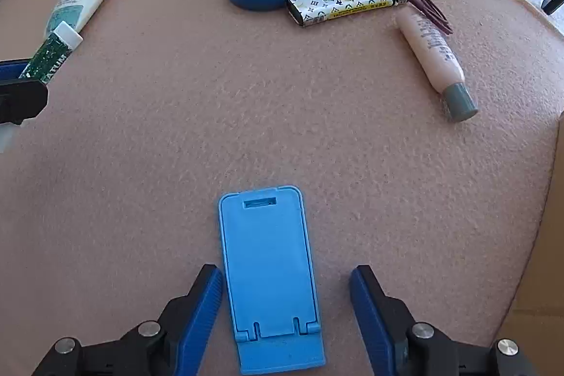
camera depth of the blue phone stand	0.119 m.
grip width for the blue phone stand	0.036 m.
